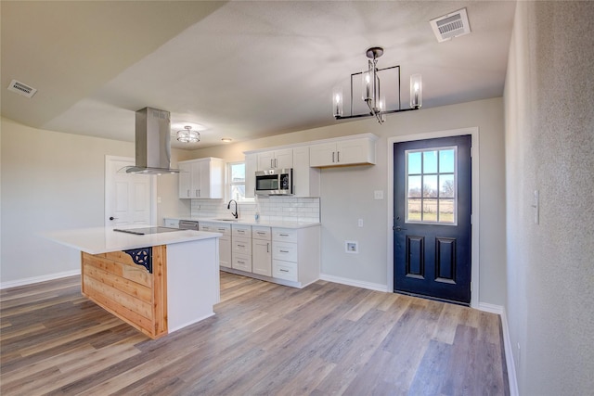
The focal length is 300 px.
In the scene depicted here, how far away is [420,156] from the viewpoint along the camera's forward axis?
3693mm

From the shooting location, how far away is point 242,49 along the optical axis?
221cm

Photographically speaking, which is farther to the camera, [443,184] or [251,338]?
[443,184]

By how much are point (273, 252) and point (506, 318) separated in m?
2.76

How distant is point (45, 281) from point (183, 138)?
3.01 metres

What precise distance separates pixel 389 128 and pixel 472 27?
77.3 inches

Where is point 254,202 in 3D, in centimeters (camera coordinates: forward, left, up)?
(546, 77, -8)

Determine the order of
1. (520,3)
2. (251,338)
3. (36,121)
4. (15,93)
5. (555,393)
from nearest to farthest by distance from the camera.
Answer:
1. (555,393)
2. (520,3)
3. (251,338)
4. (15,93)
5. (36,121)

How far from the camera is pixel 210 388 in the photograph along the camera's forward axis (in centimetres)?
202

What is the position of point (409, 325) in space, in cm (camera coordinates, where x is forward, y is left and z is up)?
(293, -111, -126)

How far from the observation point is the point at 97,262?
11.6ft

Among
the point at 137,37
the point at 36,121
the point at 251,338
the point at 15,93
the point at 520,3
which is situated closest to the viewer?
the point at 520,3

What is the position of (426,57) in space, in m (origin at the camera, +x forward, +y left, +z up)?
(2.38, -1.03, 1.11)

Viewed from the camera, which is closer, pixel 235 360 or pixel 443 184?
pixel 235 360

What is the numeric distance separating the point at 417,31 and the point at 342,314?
2.69 meters

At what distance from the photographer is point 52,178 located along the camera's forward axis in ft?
15.2

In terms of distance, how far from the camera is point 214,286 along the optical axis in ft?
10.5

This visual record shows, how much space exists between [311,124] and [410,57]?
215 centimetres

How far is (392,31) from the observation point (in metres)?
1.99

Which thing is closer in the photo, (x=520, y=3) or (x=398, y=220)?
(x=520, y=3)

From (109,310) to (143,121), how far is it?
86.8 inches

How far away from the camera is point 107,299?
336 centimetres

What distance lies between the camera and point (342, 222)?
4.32 metres
